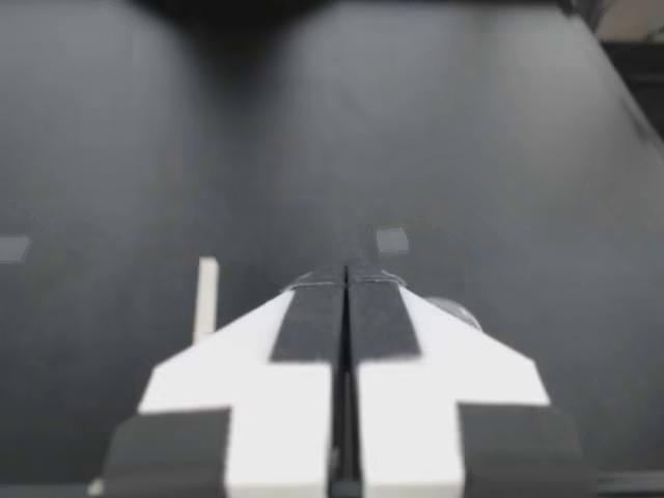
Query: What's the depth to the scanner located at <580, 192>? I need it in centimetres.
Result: I'd need a view that shows the scanner, and this one doesn't.
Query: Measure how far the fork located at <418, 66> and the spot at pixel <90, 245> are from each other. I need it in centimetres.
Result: There isn't a fork in this view.
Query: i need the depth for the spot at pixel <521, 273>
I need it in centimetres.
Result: 37.9 centimetres
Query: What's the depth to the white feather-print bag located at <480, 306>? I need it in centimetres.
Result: I can't answer that: there isn't a white feather-print bag in the photo.
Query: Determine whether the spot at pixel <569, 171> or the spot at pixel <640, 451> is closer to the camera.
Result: the spot at pixel <640, 451>
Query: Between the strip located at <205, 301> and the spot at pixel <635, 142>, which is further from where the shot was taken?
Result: the spot at pixel <635, 142>
